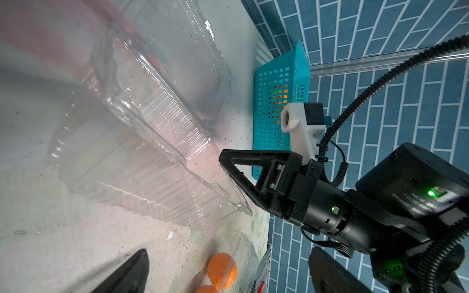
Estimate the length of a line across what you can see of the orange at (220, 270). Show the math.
Actual span ≈ 5.7 cm
Edge pixels: (207, 270), (237, 270)
Apparent span = 237 - 207 = 30 px
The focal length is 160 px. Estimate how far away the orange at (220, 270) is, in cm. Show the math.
Depth = focal length × actual span / apparent span = 160 × 5.7 / 30 = 30.4 cm
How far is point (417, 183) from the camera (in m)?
0.126
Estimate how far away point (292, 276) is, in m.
0.744
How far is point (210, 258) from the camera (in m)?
0.339
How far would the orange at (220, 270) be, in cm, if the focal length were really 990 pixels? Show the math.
Depth = focal length × actual span / apparent span = 990 × 5.7 / 30 = 188.1 cm
